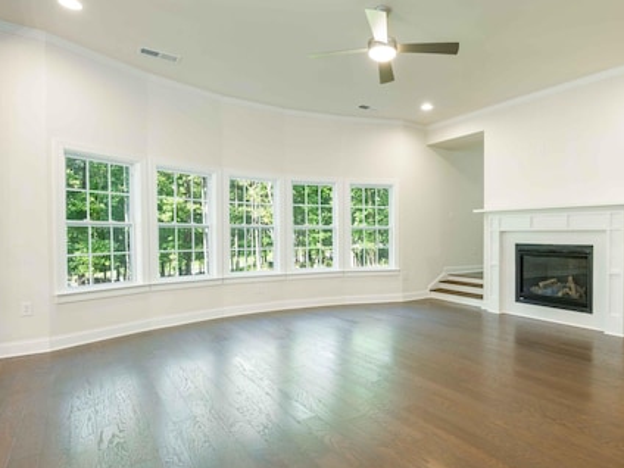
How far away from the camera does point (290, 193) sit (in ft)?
21.6

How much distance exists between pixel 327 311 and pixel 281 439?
3.89 metres

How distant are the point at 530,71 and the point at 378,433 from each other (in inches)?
180

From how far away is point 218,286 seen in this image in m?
6.03

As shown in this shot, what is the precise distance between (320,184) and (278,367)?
12.3 ft

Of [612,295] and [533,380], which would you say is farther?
[612,295]

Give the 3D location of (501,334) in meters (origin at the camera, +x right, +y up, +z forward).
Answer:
(2.36, -1.25, 4.60)

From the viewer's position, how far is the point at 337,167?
685cm

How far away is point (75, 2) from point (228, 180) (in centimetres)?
280

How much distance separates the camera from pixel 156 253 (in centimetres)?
544

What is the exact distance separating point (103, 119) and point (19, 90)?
30.0 inches

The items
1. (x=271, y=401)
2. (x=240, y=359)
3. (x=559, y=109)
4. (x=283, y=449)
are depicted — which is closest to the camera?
(x=283, y=449)

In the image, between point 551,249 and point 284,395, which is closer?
point 284,395

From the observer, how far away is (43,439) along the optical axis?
2.67 m

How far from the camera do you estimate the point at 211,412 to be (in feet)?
9.48

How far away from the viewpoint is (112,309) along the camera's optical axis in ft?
16.6

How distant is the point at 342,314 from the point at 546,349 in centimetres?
293

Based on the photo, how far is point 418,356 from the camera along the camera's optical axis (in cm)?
389

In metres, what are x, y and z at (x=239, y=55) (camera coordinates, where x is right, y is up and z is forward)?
(-0.77, 2.00, 4.56)

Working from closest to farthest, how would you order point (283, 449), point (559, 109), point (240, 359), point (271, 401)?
point (283, 449) → point (271, 401) → point (240, 359) → point (559, 109)

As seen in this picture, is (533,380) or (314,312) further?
(314,312)

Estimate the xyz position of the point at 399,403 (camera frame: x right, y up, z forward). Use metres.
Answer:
(0.66, -1.25, 2.85)

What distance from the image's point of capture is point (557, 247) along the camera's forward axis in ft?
16.9
